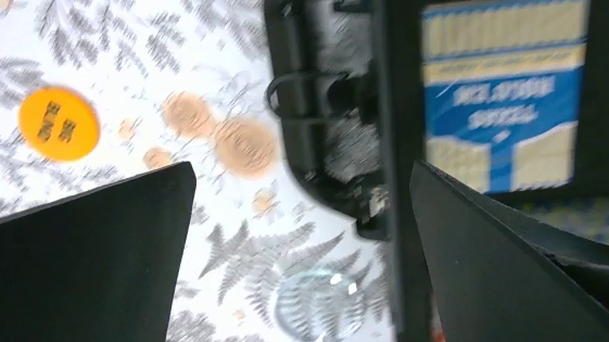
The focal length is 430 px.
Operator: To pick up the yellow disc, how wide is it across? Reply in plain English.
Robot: That'd be about 5.1 cm.
